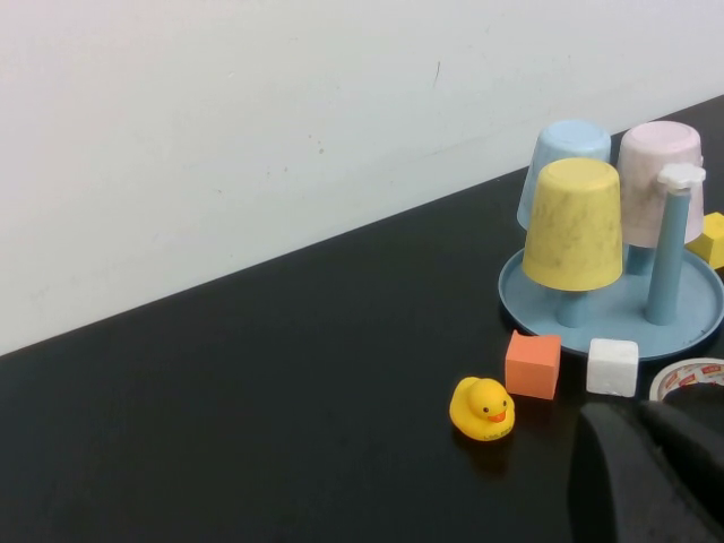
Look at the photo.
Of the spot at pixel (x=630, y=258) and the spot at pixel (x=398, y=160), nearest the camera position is the spot at pixel (x=630, y=258).
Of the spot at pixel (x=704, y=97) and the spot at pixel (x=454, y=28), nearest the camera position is the spot at pixel (x=454, y=28).
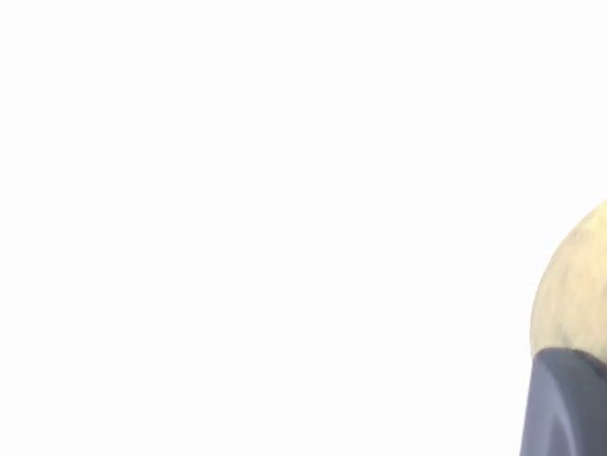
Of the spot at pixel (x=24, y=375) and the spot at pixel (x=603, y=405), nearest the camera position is the spot at pixel (x=603, y=405).
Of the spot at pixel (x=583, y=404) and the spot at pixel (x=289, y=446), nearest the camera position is the spot at pixel (x=583, y=404).
